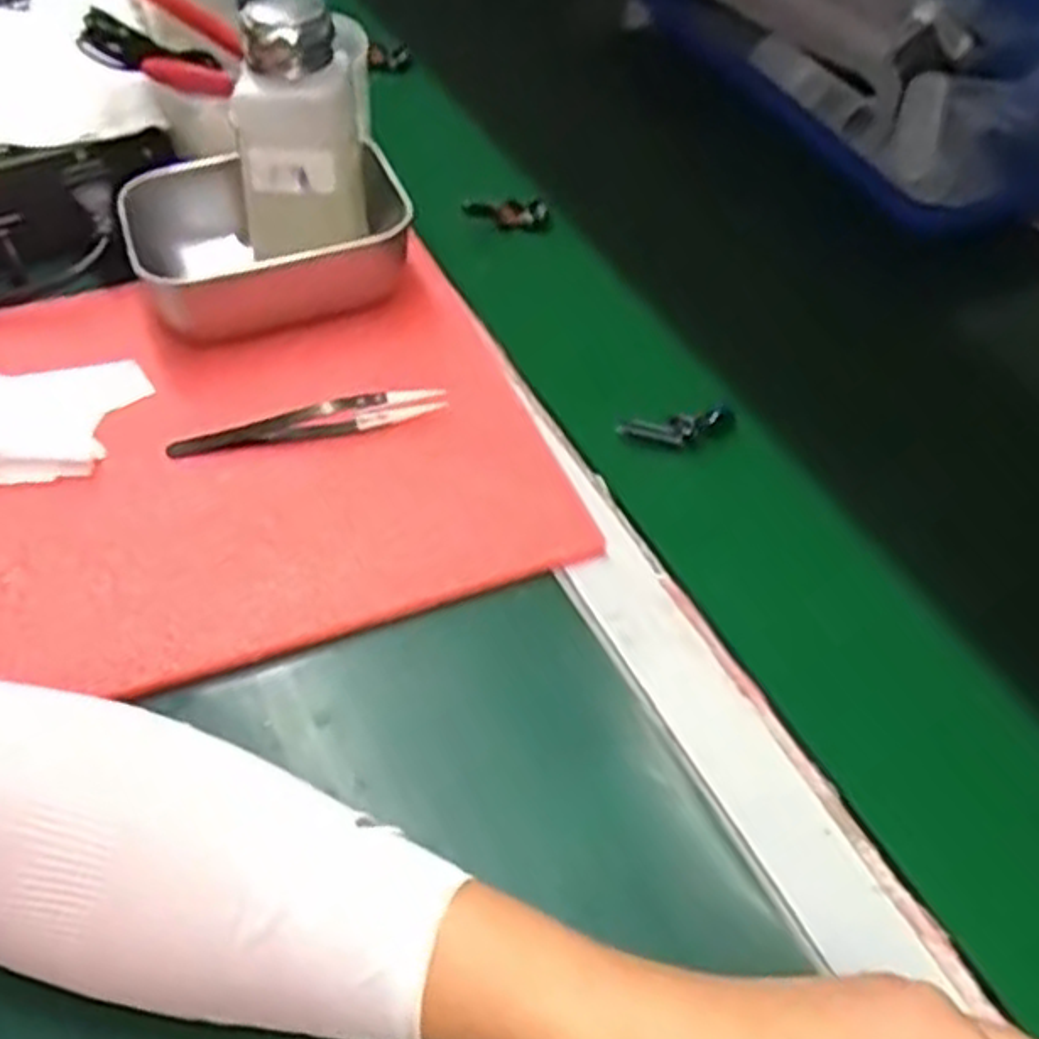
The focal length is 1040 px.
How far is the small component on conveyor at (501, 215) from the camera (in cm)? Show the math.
Endpoints: (465, 215), (551, 215)
Real span ≈ 4.8 cm
Span in the image = 551 - 465 = 86 px
Distance = focal length * real span / span in the image = 1040 * 4.8 / 86 = 58.0 cm
